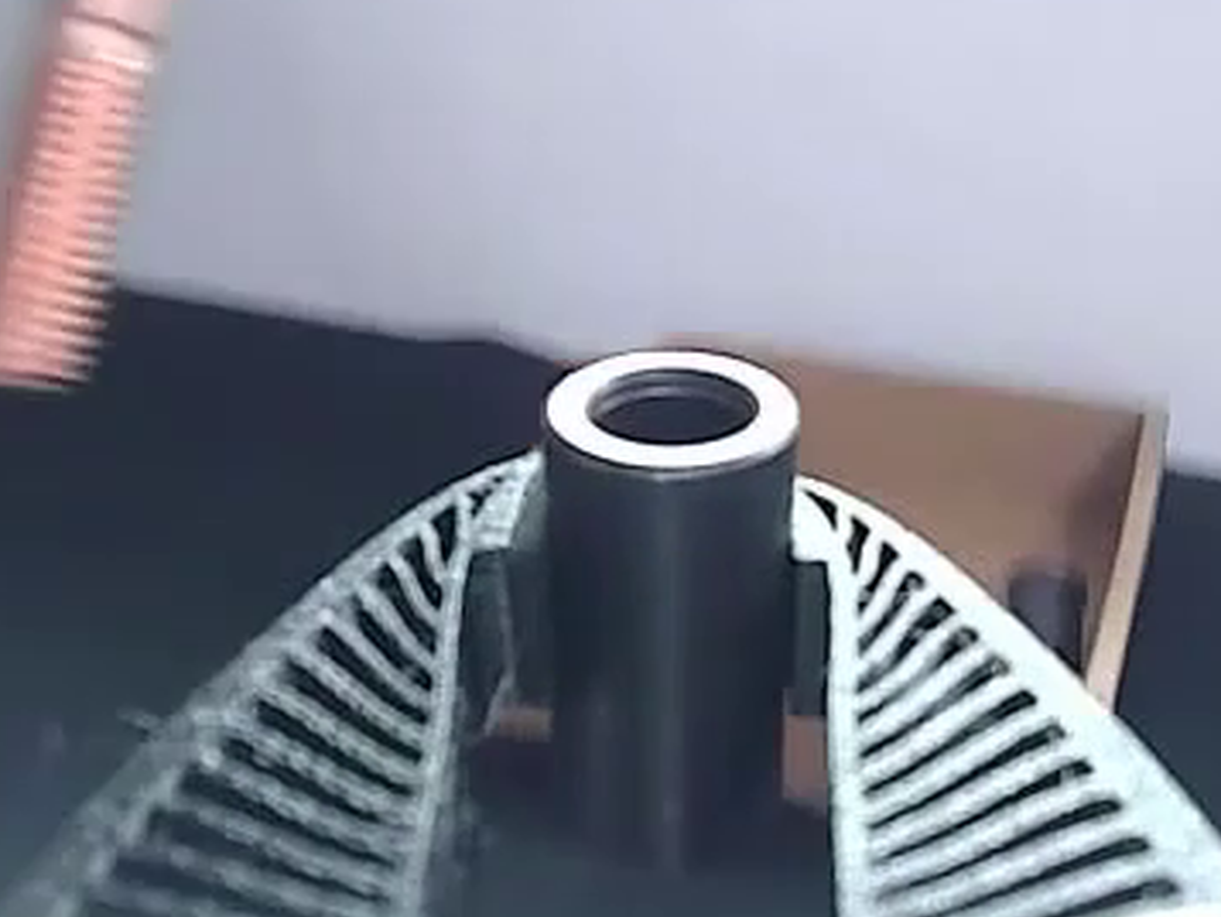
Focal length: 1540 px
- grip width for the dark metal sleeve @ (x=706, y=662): 19 mm
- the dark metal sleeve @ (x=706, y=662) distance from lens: 123 mm
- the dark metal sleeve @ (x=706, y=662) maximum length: 42 mm
